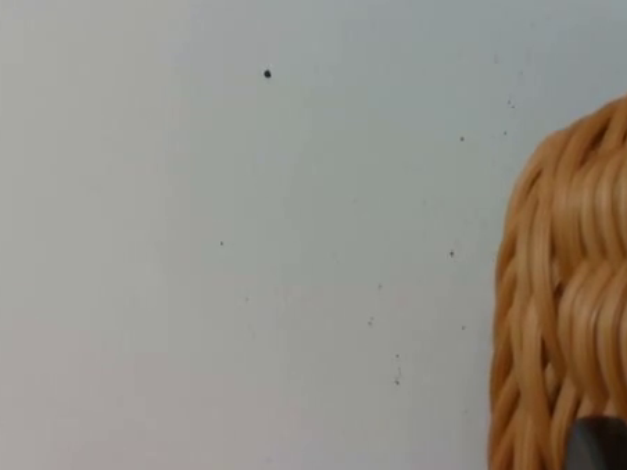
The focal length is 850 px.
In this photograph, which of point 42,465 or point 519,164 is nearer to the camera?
point 42,465

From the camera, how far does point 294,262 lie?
24.7 cm

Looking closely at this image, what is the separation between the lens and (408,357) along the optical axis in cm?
26.3

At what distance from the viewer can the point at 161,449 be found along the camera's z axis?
0.742 feet

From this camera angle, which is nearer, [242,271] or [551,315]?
[551,315]

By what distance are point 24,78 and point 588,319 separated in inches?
6.12

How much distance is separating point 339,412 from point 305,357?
0.065 ft

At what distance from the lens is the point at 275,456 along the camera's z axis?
0.24m

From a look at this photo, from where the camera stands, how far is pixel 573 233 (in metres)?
0.13

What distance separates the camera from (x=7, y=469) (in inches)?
8.25

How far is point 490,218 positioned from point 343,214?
0.182 feet

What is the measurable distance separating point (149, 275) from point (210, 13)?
2.99 inches

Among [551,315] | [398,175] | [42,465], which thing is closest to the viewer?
[551,315]

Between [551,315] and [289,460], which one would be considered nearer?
[551,315]

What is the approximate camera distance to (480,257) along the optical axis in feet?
0.91

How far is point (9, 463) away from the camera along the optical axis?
0.21 metres

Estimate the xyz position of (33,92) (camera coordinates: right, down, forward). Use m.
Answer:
(-0.070, -0.036, 0.219)

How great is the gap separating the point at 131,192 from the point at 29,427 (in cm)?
6.4

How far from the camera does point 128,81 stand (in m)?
0.23

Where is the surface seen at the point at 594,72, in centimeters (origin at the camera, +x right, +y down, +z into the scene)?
(10.3, -5.9, 30.8)

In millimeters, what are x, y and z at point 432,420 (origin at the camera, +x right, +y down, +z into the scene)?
(37, 58, 265)

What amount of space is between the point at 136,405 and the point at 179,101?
0.270 feet

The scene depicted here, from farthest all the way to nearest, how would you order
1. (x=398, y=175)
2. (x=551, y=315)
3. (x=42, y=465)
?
(x=398, y=175) → (x=42, y=465) → (x=551, y=315)
